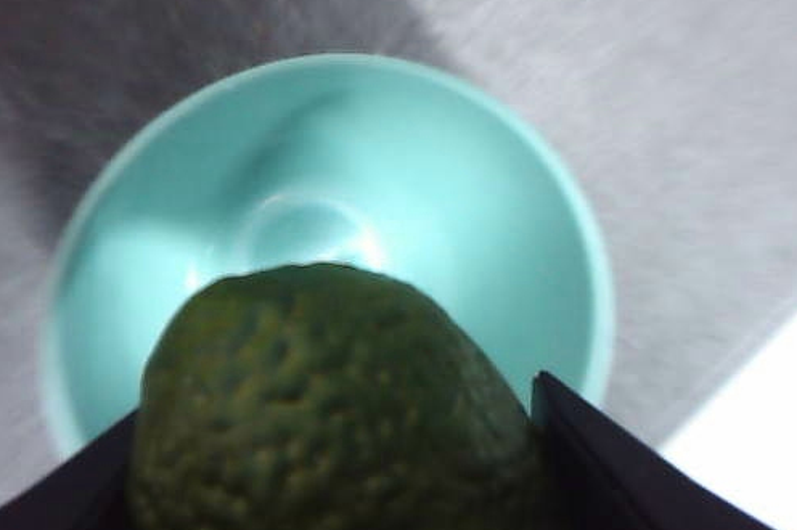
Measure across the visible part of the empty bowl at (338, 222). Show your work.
Actual size ~ 11.8 cm
Edges: (57, 269), (593, 215)
Apparent size = sqrt((593 - 57)**2 + (269 - 215)**2) = 539 px
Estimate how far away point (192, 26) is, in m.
0.20
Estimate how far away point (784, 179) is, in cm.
24.1
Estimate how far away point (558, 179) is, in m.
0.17
